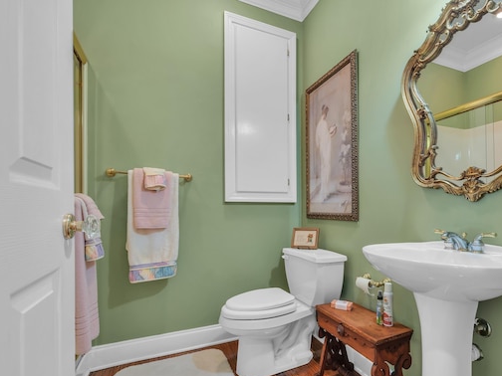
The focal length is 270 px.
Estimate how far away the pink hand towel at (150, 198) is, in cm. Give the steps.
Endpoints: (152, 168), (152, 230)
True size ≈ 40.6 cm
Apparent size = 230 − 168 = 62 px
Depth = focal length × true size ÷ apparent size = 270 × 40.6 ÷ 62 = 176.8 cm
